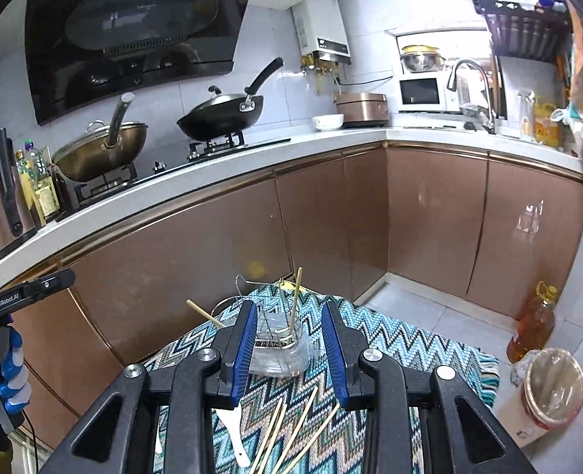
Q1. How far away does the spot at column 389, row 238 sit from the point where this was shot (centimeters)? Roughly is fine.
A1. 116 cm

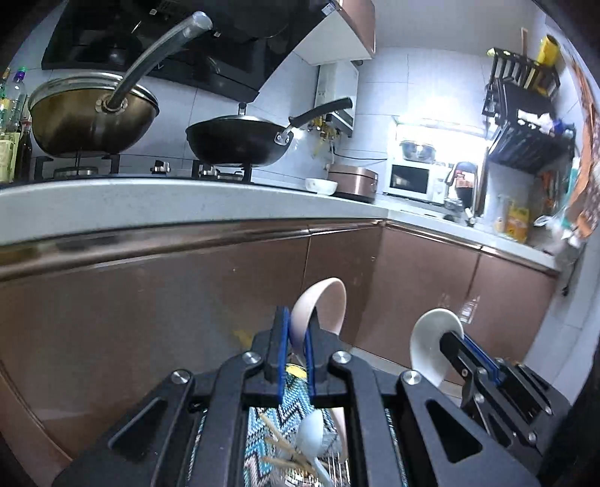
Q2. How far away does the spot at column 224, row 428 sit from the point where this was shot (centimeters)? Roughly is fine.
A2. 5 cm

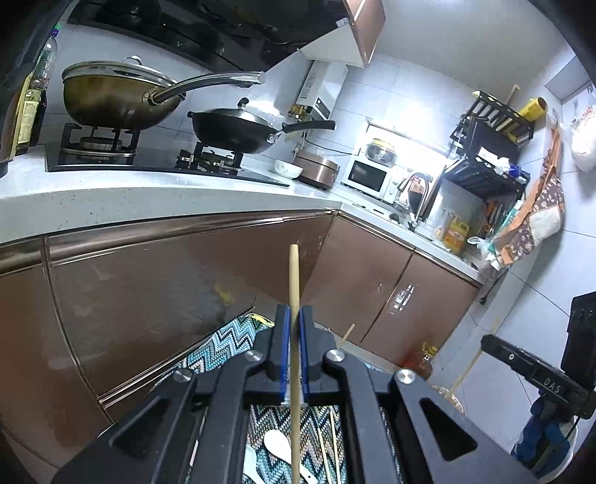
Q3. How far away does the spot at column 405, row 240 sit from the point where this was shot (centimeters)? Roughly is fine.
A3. 105 cm

